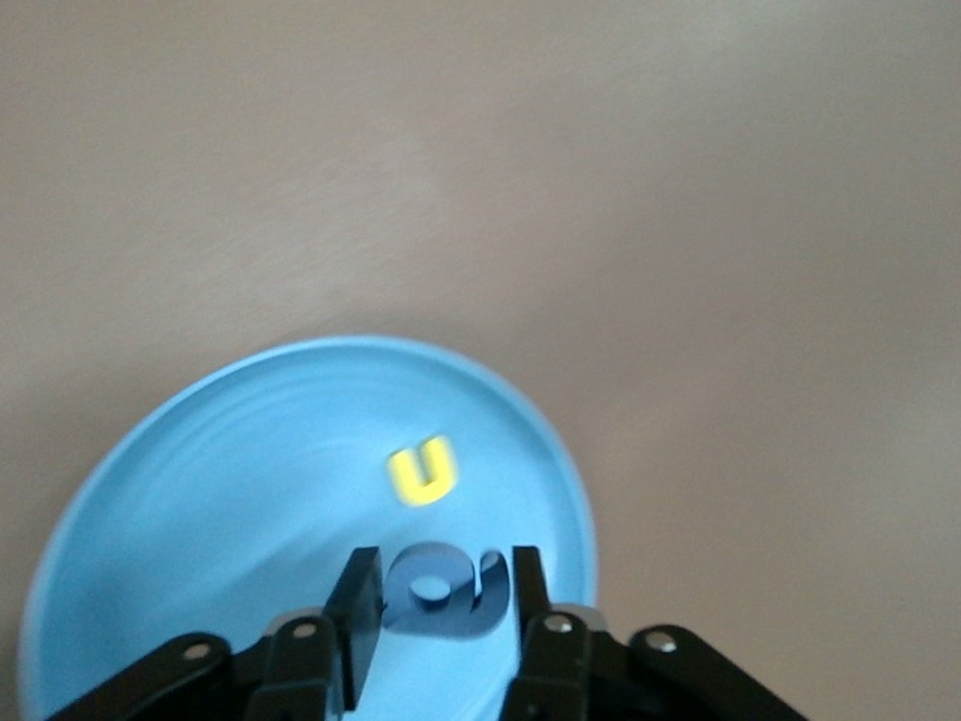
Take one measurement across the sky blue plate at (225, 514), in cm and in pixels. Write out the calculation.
True size: about 17.6 cm
Edges: (44, 557), (563, 449)
Apparent size = sqrt((563 - 44)^2 + (557 - 449)^2) = 530 px
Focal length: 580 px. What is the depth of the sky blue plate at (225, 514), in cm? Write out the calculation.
Distance = focal length * true size / apparent size = 580 * 17.6 / 530 = 19.3 cm
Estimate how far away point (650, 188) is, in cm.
28.0
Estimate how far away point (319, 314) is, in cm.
22.4
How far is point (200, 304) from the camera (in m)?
0.208
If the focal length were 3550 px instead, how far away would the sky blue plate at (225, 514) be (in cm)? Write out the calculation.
Distance = focal length * true size / apparent size = 3550 * 17.6 / 530 = 117.9 cm
